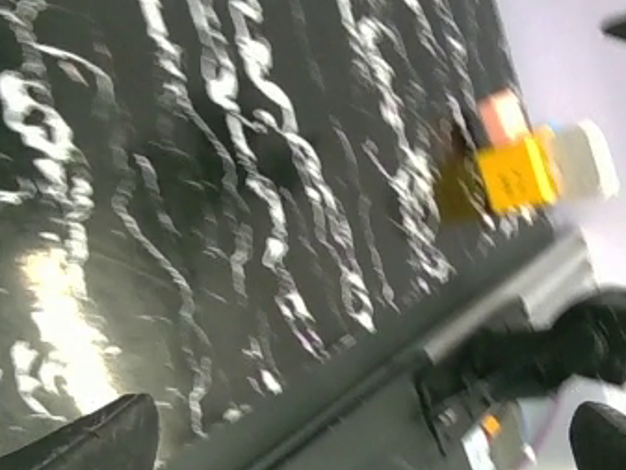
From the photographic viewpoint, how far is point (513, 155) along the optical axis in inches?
26.36

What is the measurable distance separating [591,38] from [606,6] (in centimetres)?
3.4

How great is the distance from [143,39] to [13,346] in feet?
0.610

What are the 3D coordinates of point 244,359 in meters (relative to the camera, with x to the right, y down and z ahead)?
(-0.040, 0.074, 0.426)

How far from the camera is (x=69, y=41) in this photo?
38.6 centimetres

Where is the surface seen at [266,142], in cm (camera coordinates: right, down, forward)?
(-2.9, -5.9, 47.9)

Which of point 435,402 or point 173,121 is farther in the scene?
point 435,402

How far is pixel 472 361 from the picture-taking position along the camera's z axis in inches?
23.20

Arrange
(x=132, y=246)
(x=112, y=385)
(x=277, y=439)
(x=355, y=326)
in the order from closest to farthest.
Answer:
(x=112, y=385), (x=132, y=246), (x=277, y=439), (x=355, y=326)

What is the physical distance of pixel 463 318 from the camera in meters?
0.612

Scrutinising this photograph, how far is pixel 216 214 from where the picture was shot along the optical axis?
1.422 ft

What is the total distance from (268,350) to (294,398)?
40 millimetres

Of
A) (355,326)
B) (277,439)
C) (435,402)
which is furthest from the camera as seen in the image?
(435,402)

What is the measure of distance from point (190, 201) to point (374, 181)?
181mm

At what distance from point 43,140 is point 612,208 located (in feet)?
2.170

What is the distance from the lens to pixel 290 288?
18.42 inches

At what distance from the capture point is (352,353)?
1.660ft

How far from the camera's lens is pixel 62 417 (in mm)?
339

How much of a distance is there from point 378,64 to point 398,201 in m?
0.111

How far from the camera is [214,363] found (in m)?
0.410

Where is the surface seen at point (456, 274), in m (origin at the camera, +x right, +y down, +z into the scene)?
(0.124, 0.034, 0.621)

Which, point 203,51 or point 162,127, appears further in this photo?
point 203,51

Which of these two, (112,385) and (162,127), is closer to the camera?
(112,385)
